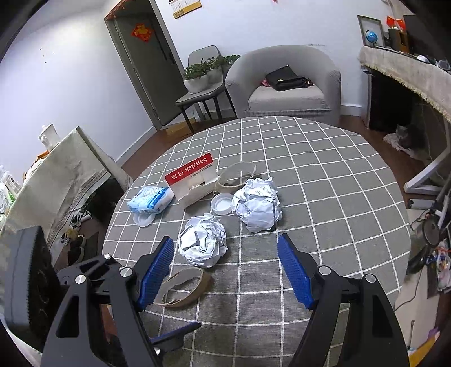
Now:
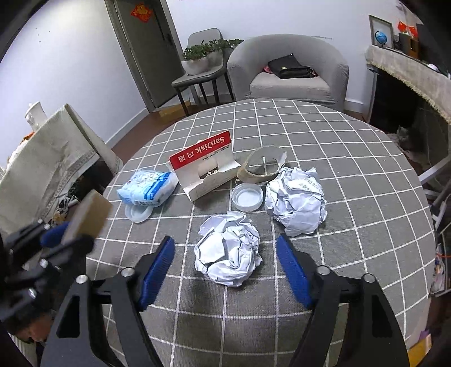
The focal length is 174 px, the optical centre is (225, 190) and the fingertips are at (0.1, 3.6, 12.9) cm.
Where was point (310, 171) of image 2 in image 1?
[267, 180]
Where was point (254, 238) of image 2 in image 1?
[220, 231]
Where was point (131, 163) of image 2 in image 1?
[138, 180]
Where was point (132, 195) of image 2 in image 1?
[138, 205]
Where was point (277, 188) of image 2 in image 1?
[239, 195]
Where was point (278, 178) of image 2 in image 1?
[243, 187]
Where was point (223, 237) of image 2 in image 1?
[195, 230]
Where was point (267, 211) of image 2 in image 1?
[233, 213]
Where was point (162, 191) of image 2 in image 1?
[161, 202]
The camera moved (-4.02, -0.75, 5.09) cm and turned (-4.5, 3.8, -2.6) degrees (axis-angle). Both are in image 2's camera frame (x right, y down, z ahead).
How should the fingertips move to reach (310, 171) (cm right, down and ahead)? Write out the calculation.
In image 1: (267, 180)
Lens distortion: too large to triangulate
Depth by eye ≈ 14.1 cm
Right of the camera ≈ 7.6 cm
Down from the camera ≈ -1.6 cm
From the fingertips = (right, down, depth) - fingertips = (7.6, -1.6, 14.1) - (0.1, 3.6, 12.9) = (7.5, -5.2, 1.2) cm
Between the fingers? no
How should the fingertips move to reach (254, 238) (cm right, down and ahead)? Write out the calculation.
In image 1: (220, 231)
Lens distortion: small
Corrected for the turn = (220, 231) rotated by (4.5, -3.8, 2.6) degrees = (207, 216)
Disparity in x = 207 - 254 = -47 px
Pixels from centre = 207 - 225 = -18 px
Depth = (focal length · move right - pixels from centre · move ahead) / disparity = (174 · (-4.02) - (-18) · 5.09) / (-47) = (-699.48 - (-91.62)) / (-47) = -607.86 / (-47) = 12.9 cm
Right of the camera = (x - centre x) · depth / focal length = (254 - 225) · 12.9 / 174 = 2.1 cm
Down from the camera = (y - centre y) · depth / focal length = (238 - 190) · 12.9 / 174 = 3.6 cm
From the fingertips = (right, down, depth) - fingertips = (2.1, 3.6, 12.9) - (0.1, 3.6, 12.9) = (2.0, 0.0, 0.0) cm
Between the fingers? maybe
